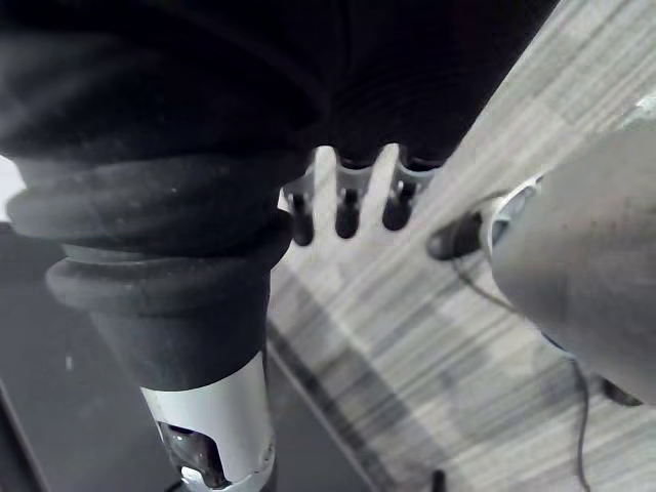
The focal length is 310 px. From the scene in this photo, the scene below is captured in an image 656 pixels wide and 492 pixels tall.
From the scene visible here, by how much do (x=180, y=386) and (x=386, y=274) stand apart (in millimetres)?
593

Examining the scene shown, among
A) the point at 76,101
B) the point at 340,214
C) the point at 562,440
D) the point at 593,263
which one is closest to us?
the point at 76,101

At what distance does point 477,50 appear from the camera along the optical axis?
0.065 metres

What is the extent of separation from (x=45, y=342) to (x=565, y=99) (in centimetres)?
75.5

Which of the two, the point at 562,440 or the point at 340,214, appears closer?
the point at 340,214

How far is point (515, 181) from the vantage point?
0.518 meters

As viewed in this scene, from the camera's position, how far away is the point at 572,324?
0.138m

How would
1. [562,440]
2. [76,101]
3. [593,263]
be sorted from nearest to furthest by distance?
[76,101]
[593,263]
[562,440]

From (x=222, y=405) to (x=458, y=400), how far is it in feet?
2.156

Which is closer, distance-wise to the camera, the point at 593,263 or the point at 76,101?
the point at 76,101

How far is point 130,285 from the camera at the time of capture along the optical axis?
4.9 centimetres

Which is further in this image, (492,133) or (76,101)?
(492,133)

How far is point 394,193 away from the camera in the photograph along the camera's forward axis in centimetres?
15.8

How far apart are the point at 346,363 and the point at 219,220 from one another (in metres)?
0.697

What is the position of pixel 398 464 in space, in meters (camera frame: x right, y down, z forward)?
(0.172, 0.454, 0.676)

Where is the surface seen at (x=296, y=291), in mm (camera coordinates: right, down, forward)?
(-55, 80, 729)

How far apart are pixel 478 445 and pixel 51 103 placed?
0.761 m

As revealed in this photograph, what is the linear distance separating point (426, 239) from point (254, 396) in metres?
0.560

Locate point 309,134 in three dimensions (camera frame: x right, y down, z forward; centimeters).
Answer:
(-0.2, -2.7, 6.8)

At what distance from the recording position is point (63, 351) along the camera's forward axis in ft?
1.047

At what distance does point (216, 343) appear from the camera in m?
0.060

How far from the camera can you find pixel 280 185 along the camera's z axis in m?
0.063

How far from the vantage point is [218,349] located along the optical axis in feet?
0.200
